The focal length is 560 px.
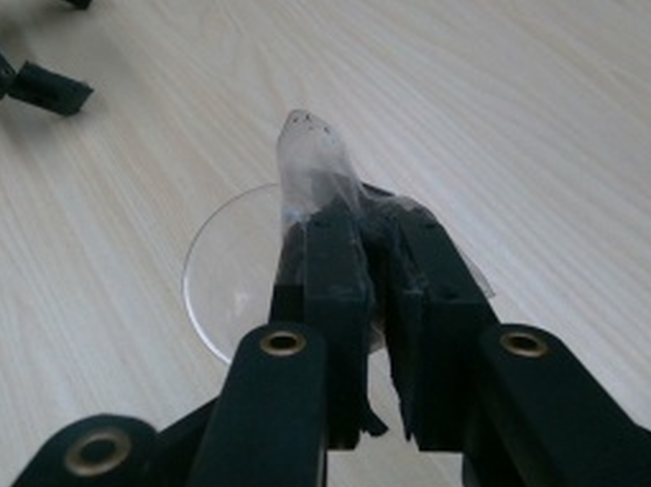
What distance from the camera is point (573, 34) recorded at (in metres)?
0.36

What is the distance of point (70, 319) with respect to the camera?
274mm

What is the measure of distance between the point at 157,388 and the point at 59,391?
4.5cm

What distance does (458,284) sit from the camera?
8.3cm

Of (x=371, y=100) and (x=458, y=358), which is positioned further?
(x=371, y=100)

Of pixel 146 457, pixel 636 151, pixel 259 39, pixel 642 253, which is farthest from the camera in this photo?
pixel 259 39

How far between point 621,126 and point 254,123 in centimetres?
21.8

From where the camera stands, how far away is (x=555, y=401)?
0.204ft

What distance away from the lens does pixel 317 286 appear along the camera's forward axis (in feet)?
0.27

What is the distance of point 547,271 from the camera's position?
0.933 feet

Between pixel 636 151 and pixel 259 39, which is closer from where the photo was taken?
pixel 636 151

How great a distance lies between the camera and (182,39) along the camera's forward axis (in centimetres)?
36.1

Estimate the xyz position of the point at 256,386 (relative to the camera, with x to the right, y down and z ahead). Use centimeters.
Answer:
(-0.8, 1.6, 6.5)

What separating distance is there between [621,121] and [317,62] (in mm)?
188

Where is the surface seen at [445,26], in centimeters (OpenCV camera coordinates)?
(8.0, -14.5, 36.4)

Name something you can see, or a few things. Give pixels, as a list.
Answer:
- small clear wrapped packet [315, 164]

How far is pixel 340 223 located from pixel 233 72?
268 mm

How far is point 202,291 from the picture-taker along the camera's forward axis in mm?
188
